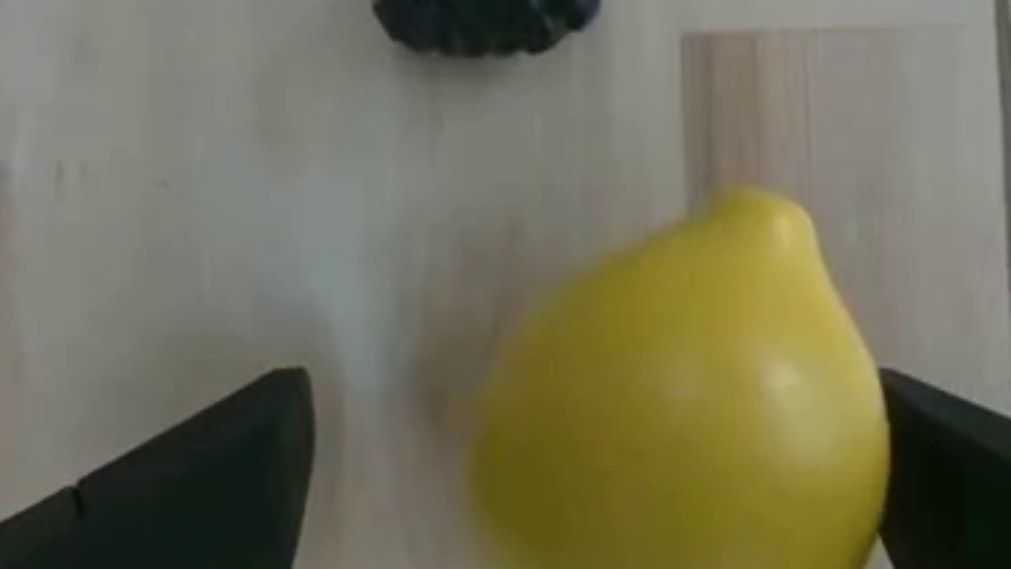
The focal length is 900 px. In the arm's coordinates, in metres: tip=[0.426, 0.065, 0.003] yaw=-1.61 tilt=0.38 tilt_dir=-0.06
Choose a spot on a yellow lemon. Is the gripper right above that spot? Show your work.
Yellow lemon: pixel (679, 463)
Going straight down, the gripper lands at: (606, 406)
Error right in the image ≈ 0.003 m
Error up in the image ≈ -0.001 m
Image right, in the arm's axes = (cos(yaw), sin(yaw)) = (cos(-1.61), sin(-1.61)) = (-0.039, -0.999)
Image up, in the arm's axes = (-sin(yaw), cos(yaw)) = (0.999, -0.039)
Move = error right × image right + error up × image up = 0.003 × (-0.039, -0.999) + (-0.001) × (0.999, -0.039) = (-0.001, -0.003) m
Target = tip + move = (0.426, 0.065) + (-0.001, -0.003) = (0.425, 0.062) m
Length of the move = √((-0.001)² + (-0.003)²) = 0.003 m
Lined up (within 0.02 m)? 0.003 < 0.02, so yes
